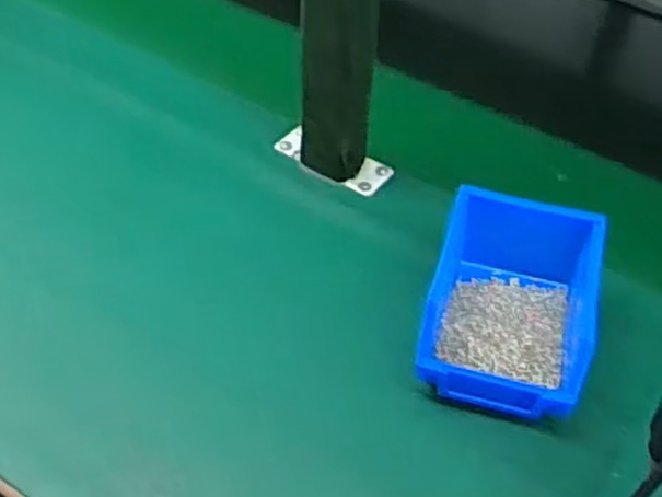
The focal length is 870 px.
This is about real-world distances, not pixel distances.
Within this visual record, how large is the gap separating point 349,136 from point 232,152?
4.46 inches

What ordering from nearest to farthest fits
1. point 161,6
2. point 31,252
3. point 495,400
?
point 495,400 < point 31,252 < point 161,6

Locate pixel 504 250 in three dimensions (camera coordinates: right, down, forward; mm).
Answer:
(130, 1, 642)

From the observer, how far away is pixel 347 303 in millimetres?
648

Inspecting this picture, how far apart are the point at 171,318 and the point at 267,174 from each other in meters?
0.156

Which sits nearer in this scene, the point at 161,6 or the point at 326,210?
the point at 326,210

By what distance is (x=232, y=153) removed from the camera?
0.745 m

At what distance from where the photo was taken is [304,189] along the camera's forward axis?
71.8 centimetres

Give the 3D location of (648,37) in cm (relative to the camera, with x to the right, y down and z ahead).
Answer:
(47.8, -31.7, 129.9)

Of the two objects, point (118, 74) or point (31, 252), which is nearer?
point (31, 252)

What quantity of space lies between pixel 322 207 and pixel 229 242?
0.080 m

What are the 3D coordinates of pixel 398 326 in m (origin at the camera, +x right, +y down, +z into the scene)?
(0.049, 0.056, 0.622)

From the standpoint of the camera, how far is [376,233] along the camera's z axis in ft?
2.231

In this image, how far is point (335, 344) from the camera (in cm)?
62.5

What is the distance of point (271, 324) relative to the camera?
0.648 metres

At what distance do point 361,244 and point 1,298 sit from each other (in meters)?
0.269

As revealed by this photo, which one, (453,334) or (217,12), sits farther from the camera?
(217,12)

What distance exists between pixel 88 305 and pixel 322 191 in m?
0.206

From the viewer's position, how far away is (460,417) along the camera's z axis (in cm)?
56.3

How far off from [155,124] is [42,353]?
0.794ft

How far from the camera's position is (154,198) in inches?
28.23

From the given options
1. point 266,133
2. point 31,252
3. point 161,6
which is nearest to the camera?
point 31,252

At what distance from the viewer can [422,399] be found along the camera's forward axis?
0.577 metres
